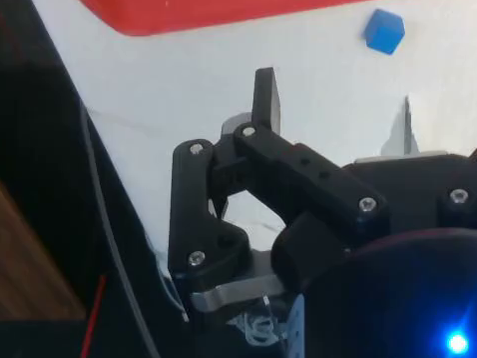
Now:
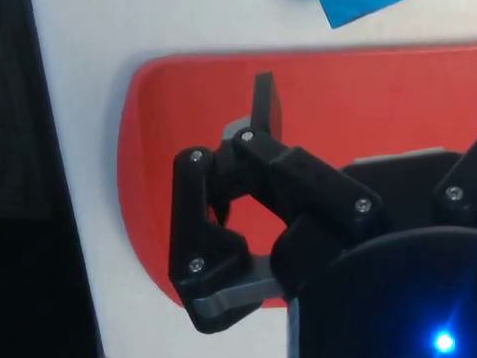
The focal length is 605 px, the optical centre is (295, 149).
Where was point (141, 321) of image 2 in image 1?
[99, 58]
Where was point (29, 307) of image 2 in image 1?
[96, 138]
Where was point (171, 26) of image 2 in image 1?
out of view
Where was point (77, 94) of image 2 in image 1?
out of view
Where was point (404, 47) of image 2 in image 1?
out of view
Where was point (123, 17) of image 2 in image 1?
out of view
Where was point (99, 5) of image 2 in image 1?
out of view
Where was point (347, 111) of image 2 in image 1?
out of view
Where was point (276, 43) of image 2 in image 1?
out of view
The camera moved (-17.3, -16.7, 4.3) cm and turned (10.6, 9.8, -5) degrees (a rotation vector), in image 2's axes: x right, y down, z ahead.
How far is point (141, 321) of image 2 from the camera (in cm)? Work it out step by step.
Match in image 1: (99, 58)
Lens distortion: small
Without the rotation = (99, 58) rotated by (-10.6, -9.8, 5) degrees = (-15, 146)
Shift in y = 146 - 321 = -175 px
Pixels from centre = 146 - 149 = -3 px
Depth = (focal length · move down - pixels from centre · move ahead) / shift = (605 · (-16.7) - (-3) · 4.3) / (-175) = (-10103.5 - (-12.9)) / (-175) = -10090.6 / (-175) = 57.7 cm
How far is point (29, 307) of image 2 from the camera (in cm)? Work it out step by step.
Match in image 1: (96, 138)
Lens distortion: small
Without the rotation = (96, 138) rotated by (-10.6, -9.8, 5) degrees = (-33, 231)
Shift in y = 231 - 307 = -76 px
Pixels from centre = 231 - 149 = 82 px
Depth = (focal length · move down - pixels from centre · move ahead) / shift = (605 · (-16.7) - 82 · 4.3) / (-76) = (-10103.5 - 352.6) / (-76) = -10456.1 / (-76) = 137.6 cm
